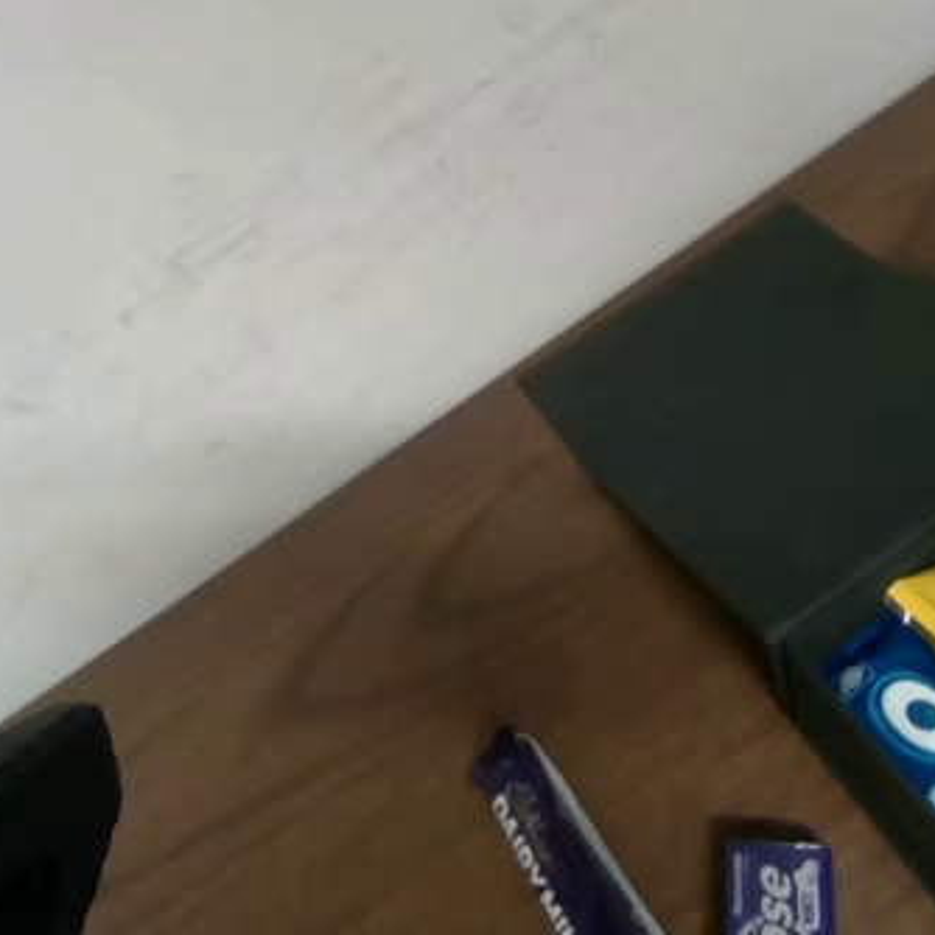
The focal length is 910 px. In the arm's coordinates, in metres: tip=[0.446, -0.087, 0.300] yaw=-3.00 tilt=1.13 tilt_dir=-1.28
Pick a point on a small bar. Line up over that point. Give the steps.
Small bar: at (771, 888)
Where the gripper would land: below the picture
Offset right in the picture ≈ 0.011 m
Offset up in the picture ≈ 0.037 m
Picture right, in the arm's axes = (cos(yaw), sin(yaw)) = (cos(-3.00), sin(-3.00)) = (-0.990, -0.141)
Picture up, in the arm's axes = (-sin(yaw), cos(yaw)) = (0.141, -0.990)
Move = offset right · picture right + offset up · picture up = 0.011 · (-0.990, -0.141) + 0.037 · (0.141, -0.990) = (-0.006, -0.038) m
New position = tip + move = (0.446, -0.087) + (-0.006, -0.038) = (0.440, -0.125) m
Length of the move = √((-0.006)² + (-0.038)²) = 0.038 m
Lined up already (within 0.02 m)? 0.038 ≥ 0.02, so no
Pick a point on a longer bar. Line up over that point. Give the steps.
Longer bar: at (547, 852)
Where the gripper would land: below the picture
Offset right in the picture ≈ -0.072 m
Offset up in the picture ≈ 0.053 m
Picture right, in the arm's axes = (cos(yaw), sin(yaw)) = (cos(-3.00), sin(-3.00)) = (-0.990, -0.141)
Picture up, in the arm's axes = (-sin(yaw), cos(yaw)) = (0.141, -0.990)
Move = offset right · picture right + offset up · picture up = -0.072 · (-0.990, -0.141) + 0.053 · (0.141, -0.990) = (0.079, -0.042) m
New position = tip + move = (0.446, -0.087) + (0.079, -0.042) = (0.525, -0.129) m
Length of the move = √(0.079² + (-0.042)²) = 0.089 m
Lined up already (within 0.02 m)? 0.089 ≥ 0.02, so no
